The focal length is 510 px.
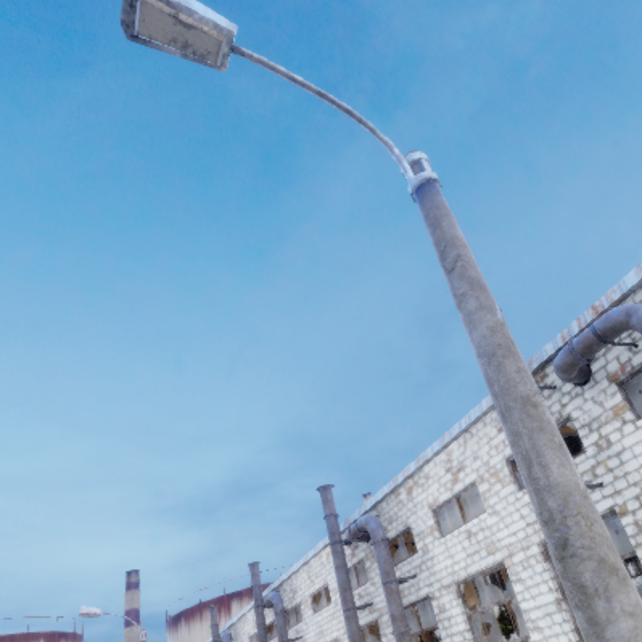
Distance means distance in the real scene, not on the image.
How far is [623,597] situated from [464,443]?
1487 centimetres

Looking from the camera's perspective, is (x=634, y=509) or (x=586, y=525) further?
(x=634, y=509)

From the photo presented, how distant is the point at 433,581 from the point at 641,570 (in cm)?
4833

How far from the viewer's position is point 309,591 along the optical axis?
27.8 meters

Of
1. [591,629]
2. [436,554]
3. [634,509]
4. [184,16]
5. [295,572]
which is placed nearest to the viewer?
[591,629]

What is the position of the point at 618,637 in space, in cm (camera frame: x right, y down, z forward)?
(152, 162, 236)

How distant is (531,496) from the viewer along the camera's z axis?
2.95m

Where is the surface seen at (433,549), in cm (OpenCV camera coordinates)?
(415, 833, 1777)

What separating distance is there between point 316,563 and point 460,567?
1292 centimetres

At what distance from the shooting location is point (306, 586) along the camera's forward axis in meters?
28.2

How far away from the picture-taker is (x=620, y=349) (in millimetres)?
11586

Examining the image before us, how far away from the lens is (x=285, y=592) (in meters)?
31.1

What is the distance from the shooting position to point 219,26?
4619 millimetres

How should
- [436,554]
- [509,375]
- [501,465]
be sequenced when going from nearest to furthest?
[509,375], [501,465], [436,554]

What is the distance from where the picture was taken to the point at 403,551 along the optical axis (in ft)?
104

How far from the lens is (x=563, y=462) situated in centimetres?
291

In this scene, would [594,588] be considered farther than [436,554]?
No

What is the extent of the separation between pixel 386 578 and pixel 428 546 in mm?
1998

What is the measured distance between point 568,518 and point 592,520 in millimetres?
137

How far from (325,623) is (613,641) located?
27.1 metres

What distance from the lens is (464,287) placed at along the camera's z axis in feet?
12.5

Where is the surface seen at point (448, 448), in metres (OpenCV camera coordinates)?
(4.56, 4.54, 17.47)

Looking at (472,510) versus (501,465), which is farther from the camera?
(472,510)
